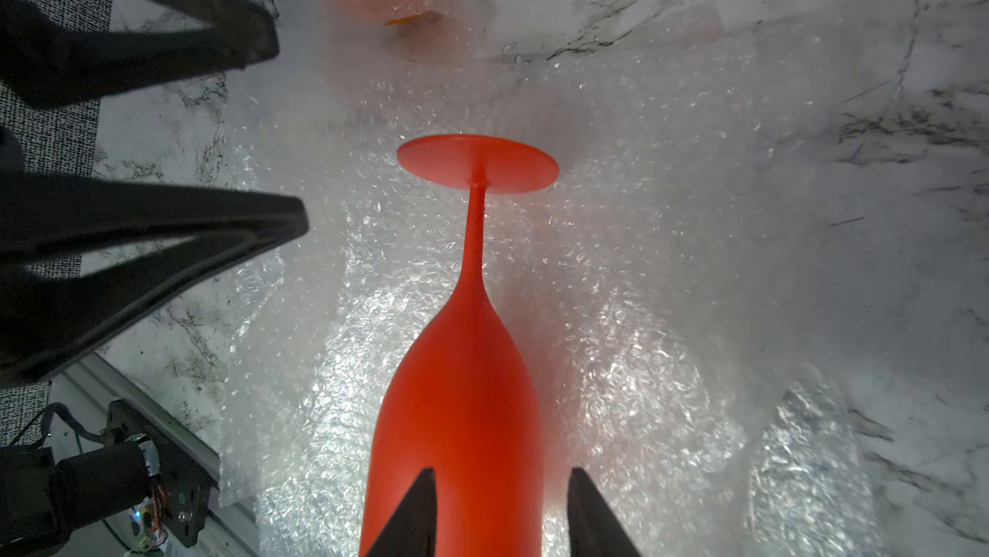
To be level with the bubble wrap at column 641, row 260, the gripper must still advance 116 mm.
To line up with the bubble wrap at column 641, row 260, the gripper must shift right.
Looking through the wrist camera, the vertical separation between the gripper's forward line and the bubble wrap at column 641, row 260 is 13 mm up.
